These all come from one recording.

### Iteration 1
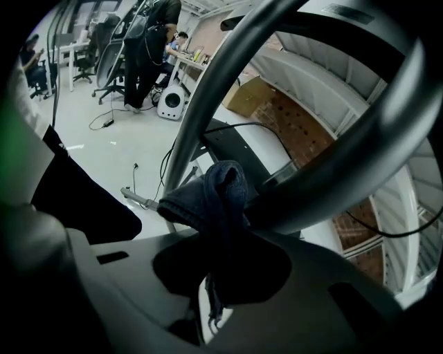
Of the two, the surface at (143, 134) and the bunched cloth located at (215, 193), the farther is the surface at (143, 134).
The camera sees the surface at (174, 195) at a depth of 8.6 cm.

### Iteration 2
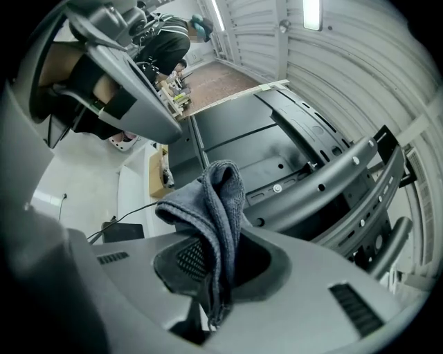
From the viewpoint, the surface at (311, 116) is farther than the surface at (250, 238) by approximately 13.5 cm.
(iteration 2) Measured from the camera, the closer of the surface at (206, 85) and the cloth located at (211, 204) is the cloth located at (211, 204).
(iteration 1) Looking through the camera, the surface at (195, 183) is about 9.5 cm away.
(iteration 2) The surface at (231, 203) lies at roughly 8.6 cm from the camera.
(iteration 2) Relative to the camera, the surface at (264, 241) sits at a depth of 6.4 cm.
